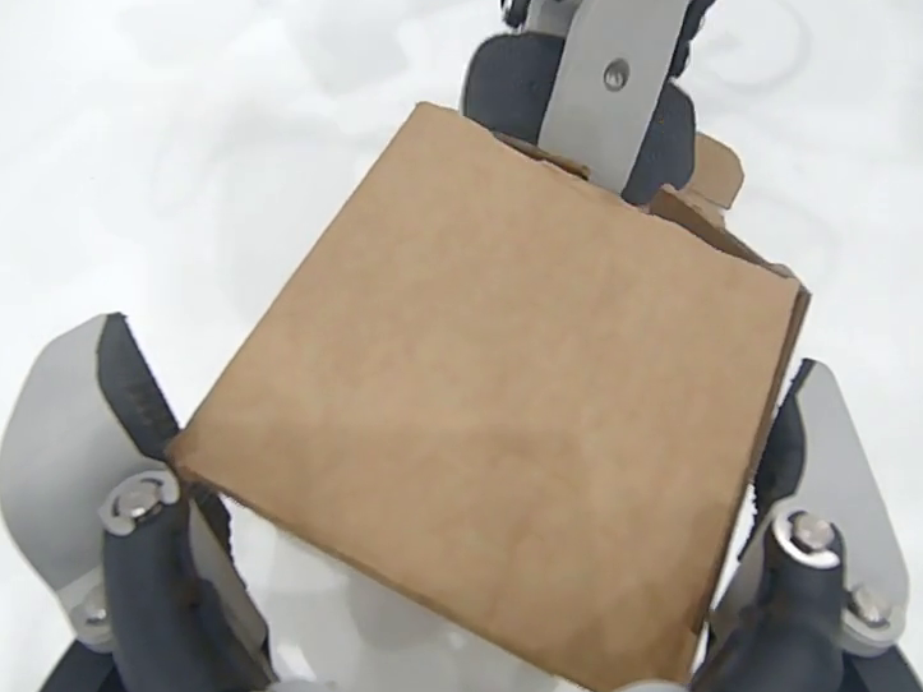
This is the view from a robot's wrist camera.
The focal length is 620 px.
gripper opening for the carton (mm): 82
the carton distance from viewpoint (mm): 94
